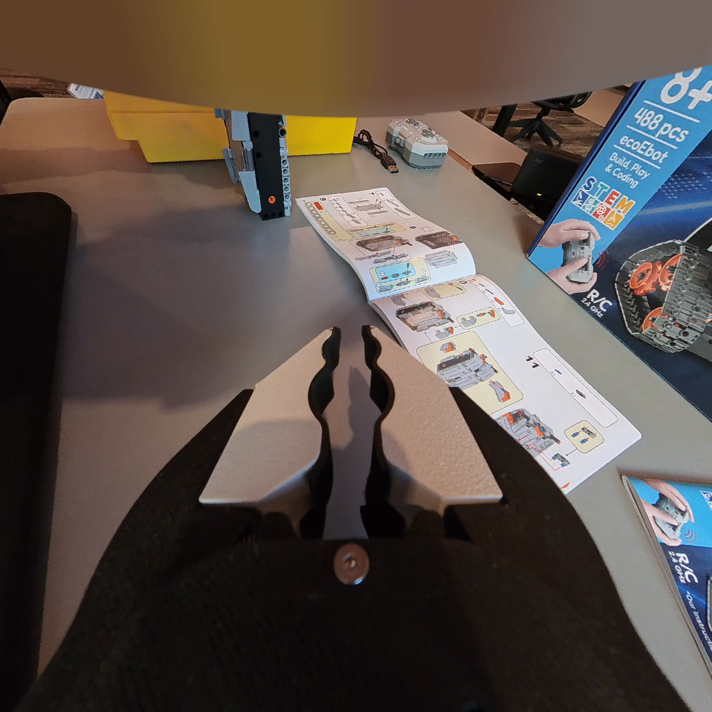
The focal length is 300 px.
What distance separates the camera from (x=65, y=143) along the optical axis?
35.0 cm

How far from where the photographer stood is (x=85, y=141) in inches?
14.18

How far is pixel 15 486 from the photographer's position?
135mm

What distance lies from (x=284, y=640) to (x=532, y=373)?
24.3cm

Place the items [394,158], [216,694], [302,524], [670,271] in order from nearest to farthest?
[216,694] → [302,524] → [670,271] → [394,158]

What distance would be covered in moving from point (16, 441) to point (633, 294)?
42.2 cm

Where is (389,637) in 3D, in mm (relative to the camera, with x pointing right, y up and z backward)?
(5, -40, -42)

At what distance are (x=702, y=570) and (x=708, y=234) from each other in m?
0.210

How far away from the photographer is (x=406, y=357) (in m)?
0.110

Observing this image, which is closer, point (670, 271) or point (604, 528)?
point (604, 528)

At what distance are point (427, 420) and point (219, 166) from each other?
42.2 centimetres

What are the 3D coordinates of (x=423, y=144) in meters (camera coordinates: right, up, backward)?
(0.093, 0.292, -0.411)

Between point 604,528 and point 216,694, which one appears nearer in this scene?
point 216,694

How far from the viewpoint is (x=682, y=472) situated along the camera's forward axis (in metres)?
0.200

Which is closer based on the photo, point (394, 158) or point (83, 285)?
point (83, 285)

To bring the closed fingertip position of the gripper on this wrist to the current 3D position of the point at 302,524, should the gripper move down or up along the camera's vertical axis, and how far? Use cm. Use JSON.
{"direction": "down", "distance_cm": 10.0}

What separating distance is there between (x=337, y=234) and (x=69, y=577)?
29.9 centimetres

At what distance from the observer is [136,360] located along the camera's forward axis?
19.7 centimetres

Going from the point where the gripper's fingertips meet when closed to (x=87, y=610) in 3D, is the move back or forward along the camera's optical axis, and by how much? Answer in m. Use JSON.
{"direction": "back", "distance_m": 0.105}

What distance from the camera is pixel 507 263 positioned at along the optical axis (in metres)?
0.323

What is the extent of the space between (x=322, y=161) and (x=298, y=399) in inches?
16.90

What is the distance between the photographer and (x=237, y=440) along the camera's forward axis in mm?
78

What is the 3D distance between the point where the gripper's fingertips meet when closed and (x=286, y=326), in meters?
0.095

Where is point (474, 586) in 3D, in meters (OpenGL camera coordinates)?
(0.019, -0.037, -0.047)

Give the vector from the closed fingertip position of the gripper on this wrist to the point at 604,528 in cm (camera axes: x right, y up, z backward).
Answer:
(14.5, -11.3, -1.9)

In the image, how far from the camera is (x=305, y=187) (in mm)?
365

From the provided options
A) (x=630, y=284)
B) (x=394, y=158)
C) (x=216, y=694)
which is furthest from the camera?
(x=394, y=158)
